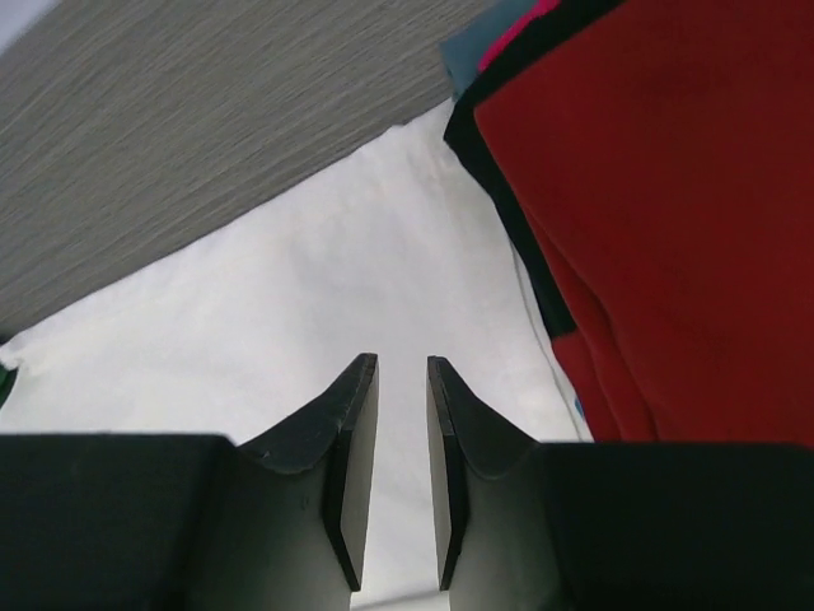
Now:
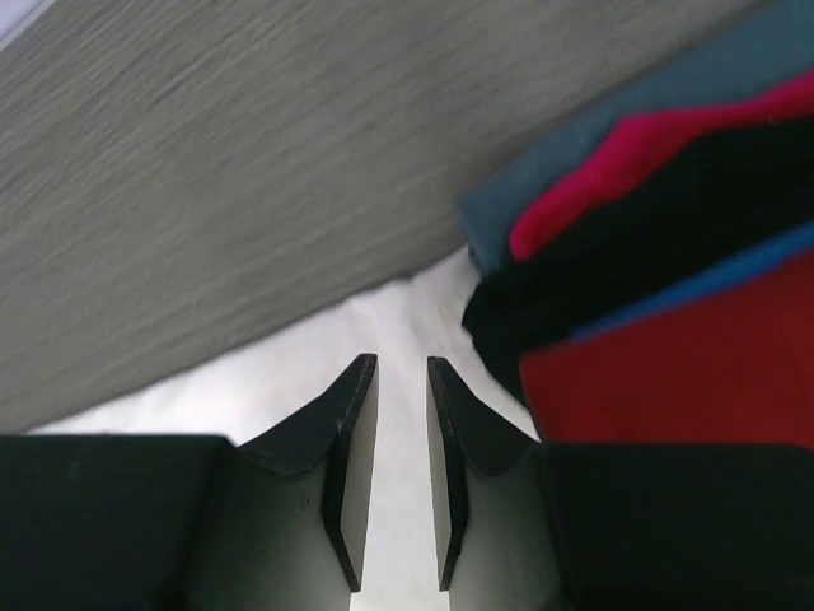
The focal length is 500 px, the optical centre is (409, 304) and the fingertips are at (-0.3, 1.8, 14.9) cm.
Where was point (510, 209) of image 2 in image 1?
[479, 42]
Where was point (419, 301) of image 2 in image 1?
[413, 138]
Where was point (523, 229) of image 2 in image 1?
[488, 57]
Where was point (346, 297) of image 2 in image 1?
[356, 145]
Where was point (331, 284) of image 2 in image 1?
[345, 136]
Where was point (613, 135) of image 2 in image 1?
out of view
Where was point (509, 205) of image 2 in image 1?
[479, 40]
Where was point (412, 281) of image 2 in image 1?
[408, 124]
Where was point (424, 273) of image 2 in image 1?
[419, 117]
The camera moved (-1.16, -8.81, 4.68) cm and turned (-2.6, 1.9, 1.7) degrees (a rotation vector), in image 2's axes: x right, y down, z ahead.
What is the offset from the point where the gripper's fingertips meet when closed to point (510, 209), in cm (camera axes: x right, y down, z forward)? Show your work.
In image 1: (479, 42)
Lens distortion: small
Without the rotation = (479, 42) rotated by (2.6, -1.9, -1.7) degrees = (455, 12)
Parallax in y = 12 - 209 = -197 px
Pixels from centre = 12 - 304 = -292 px
Depth = (focal length × move down - pixels from centre × move ahead) / parallax = (500 × (-8.81) - (-292) × 4.68) / (-197) = (-4405 - (-1366.56)) / (-197) = -3038.44 / (-197) = 15.4 cm
Right of the camera = (x - centre x) × depth / focal length = (510 - 409) × 15.4 / 500 = 3.1 cm
Down from the camera = (y - centre y) × depth / focal length = (209 - 304) × 15.4 / 500 = -2.9 cm
Offset = (right, down, depth) - fingertips = (3.1, -2.9, 15.4) - (-0.3, 1.8, 14.9) = (3.4, -4.7, 0.5) cm
If I closed now, would that point be between the fingertips? no
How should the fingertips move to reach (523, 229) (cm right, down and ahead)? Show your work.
In image 1: (488, 57)
Lens distortion: small
Without the rotation = (488, 57) rotated by (2.6, -1.9, -1.7) degrees = (465, 27)
Parallax in y = 27 - 229 = -202 px
Pixels from centre = 27 - 304 = -277 px
Depth = (focal length × move down - pixels from centre × move ahead) / parallax = (500 × (-8.81) - (-277) × 4.68) / (-202) = (-4405 - (-1296.36)) / (-202) = -3108.64 / (-202) = 15.4 cm
Right of the camera = (x - centre x) × depth / focal length = (523 - 409) × 15.4 / 500 = 3.5 cm
Down from the camera = (y - centre y) × depth / focal length = (229 - 304) × 15.4 / 500 = -2.3 cm
Offset = (right, down, depth) - fingertips = (3.5, -2.3, 15.4) - (-0.3, 1.8, 14.9) = (3.8, -4.1, 0.5) cm
If I closed now, would that point be between the fingertips? no
